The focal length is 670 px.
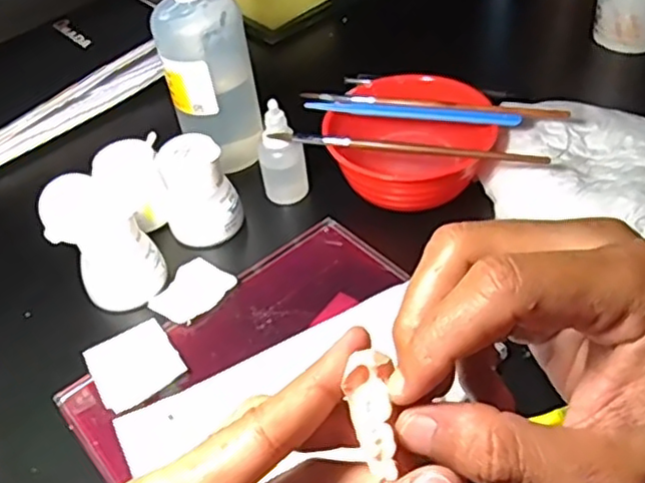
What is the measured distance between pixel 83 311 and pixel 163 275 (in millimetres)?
55

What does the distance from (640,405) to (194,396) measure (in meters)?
0.23

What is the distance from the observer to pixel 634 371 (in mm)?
187

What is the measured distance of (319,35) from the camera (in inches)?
24.70

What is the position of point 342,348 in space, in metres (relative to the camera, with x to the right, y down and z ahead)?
(0.006, 0.034, 0.211)

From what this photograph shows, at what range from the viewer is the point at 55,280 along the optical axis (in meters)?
0.43

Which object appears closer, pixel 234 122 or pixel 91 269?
pixel 91 269

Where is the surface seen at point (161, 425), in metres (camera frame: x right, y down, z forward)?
(-0.082, 0.094, 0.338)

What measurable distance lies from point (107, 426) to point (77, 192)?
0.15 meters

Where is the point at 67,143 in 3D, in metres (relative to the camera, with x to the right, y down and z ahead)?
(-0.205, -0.079, 0.535)

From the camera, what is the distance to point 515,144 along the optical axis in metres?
0.43

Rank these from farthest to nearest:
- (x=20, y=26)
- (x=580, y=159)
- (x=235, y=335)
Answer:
(x=20, y=26) → (x=580, y=159) → (x=235, y=335)

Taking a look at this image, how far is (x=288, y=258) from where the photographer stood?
419mm

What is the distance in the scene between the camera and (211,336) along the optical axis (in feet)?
1.25

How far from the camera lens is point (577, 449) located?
7.30 inches

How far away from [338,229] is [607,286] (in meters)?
0.26

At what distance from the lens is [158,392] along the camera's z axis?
35.6 centimetres

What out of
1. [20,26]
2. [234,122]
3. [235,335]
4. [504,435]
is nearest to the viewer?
[504,435]

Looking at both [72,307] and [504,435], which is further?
[72,307]

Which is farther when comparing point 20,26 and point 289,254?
point 20,26

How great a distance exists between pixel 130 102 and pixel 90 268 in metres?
0.20

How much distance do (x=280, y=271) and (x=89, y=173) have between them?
0.14 m

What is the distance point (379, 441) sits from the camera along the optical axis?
0.642 feet
